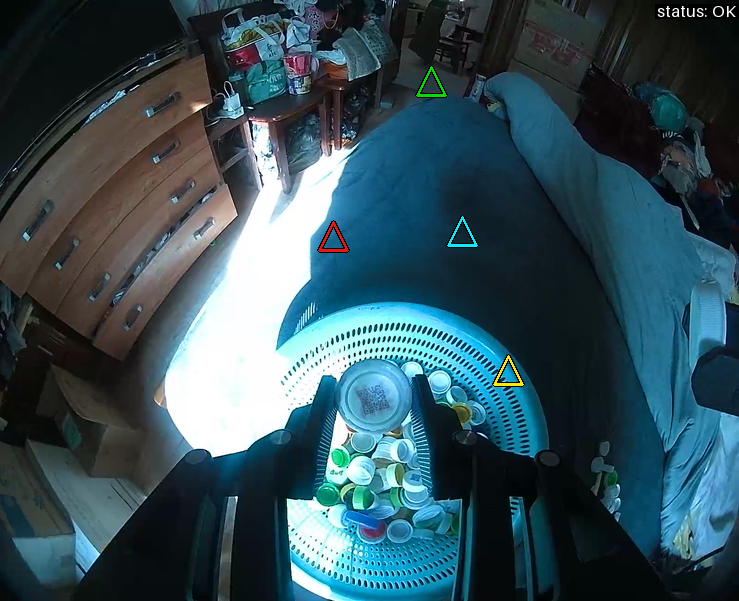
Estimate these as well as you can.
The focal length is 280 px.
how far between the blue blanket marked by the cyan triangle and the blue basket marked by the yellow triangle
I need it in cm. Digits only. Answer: 33.0
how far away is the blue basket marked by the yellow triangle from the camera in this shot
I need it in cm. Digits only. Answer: 31.0
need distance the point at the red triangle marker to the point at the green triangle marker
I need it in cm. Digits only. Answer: 299.6
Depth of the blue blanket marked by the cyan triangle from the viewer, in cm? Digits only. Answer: 54.2
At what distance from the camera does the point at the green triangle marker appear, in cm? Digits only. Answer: 224.4
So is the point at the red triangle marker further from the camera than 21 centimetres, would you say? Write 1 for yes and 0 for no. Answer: 1
